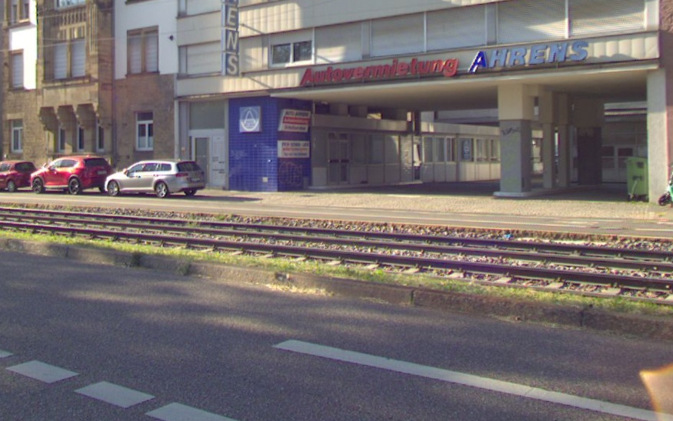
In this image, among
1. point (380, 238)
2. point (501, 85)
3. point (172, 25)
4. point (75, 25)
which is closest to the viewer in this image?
point (380, 238)

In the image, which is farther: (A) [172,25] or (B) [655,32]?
(A) [172,25]

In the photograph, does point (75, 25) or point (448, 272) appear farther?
point (75, 25)

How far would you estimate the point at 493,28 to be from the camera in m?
26.9

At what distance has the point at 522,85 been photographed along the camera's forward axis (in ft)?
92.3

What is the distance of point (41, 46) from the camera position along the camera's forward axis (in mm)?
38204

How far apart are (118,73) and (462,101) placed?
53.8 ft

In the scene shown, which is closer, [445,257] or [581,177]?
[445,257]

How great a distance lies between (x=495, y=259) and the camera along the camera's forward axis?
1190 cm

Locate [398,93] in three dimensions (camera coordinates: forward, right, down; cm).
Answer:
(3051, 231, -444)

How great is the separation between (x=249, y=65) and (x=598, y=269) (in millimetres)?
22858

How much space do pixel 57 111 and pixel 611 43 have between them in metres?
26.1

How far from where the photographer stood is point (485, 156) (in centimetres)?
5114

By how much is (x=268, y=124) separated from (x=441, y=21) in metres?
8.31

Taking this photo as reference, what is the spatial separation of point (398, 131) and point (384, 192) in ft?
26.0

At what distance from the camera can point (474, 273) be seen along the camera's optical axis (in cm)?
1101

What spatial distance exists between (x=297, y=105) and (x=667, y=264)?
76.1 ft

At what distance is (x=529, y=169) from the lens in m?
29.0

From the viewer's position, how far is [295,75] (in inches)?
1219

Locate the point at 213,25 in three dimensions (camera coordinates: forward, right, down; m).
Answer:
(33.11, -5.40, -7.95)

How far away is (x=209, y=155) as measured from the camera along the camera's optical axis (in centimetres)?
3398

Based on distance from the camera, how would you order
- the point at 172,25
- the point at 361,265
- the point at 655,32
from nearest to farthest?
1. the point at 361,265
2. the point at 655,32
3. the point at 172,25

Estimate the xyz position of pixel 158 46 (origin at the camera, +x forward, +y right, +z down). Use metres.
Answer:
(35.05, -8.39, -7.49)
